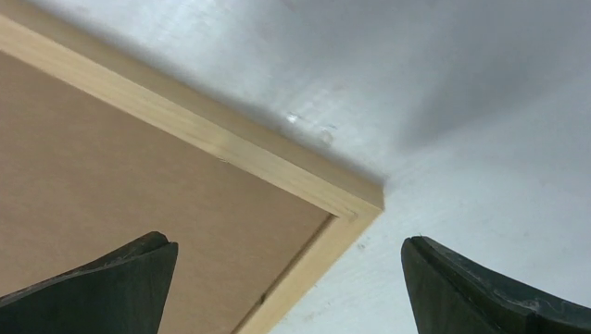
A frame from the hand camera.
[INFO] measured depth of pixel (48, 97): 18.3 centimeters
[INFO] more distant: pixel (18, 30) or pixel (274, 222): pixel (274, 222)
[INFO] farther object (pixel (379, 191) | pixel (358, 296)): pixel (358, 296)
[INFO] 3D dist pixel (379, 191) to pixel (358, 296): 8.4 centimeters
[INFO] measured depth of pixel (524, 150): 17.1 centimeters
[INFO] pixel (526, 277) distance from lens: 21.4 centimeters
